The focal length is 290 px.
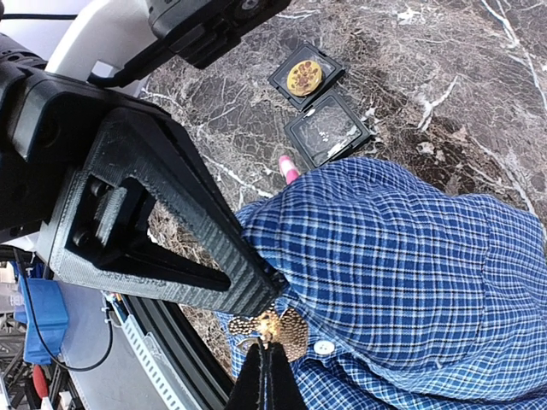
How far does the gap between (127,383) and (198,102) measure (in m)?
0.494

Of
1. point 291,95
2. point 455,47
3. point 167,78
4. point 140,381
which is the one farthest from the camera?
point 167,78

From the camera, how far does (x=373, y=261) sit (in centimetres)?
10.9

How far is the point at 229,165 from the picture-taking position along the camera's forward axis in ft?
1.164

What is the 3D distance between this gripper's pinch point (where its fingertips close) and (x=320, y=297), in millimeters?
28

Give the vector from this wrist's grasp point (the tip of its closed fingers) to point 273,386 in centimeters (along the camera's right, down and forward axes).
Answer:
(0.2, -0.5, -2.8)

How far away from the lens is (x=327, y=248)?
0.104m

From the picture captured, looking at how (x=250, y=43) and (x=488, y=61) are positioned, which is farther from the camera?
(x=250, y=43)

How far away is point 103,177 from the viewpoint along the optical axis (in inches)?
3.08

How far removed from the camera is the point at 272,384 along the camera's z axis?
0.067 meters

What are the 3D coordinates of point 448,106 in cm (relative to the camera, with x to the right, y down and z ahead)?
(17.0, -9.2, 22.6)

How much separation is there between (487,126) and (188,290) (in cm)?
26.9

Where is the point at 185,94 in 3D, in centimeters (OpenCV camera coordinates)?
(-12.6, -17.5, 42.8)

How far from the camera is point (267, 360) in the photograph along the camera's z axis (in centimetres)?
7.9

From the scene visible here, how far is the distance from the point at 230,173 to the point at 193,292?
10.48 inches

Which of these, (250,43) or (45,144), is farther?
(250,43)

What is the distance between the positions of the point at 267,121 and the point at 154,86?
0.937 ft

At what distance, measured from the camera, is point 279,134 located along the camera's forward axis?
1.054 feet

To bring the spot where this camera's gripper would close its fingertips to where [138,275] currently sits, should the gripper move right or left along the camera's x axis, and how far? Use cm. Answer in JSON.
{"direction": "left", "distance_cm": 4.4}

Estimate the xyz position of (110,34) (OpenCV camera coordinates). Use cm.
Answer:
(-5.3, -5.9, 7.9)

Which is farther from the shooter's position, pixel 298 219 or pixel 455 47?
pixel 455 47

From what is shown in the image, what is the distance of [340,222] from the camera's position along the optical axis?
10.8cm

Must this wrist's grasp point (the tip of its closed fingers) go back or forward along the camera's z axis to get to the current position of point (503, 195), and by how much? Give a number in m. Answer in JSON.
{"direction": "forward", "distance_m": 0.098}

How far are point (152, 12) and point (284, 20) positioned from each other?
33.5 centimetres

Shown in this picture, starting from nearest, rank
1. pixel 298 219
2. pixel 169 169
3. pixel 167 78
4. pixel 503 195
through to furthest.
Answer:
pixel 169 169
pixel 298 219
pixel 503 195
pixel 167 78

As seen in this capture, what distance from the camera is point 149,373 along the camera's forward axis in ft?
1.275

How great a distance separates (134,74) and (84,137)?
0.112ft
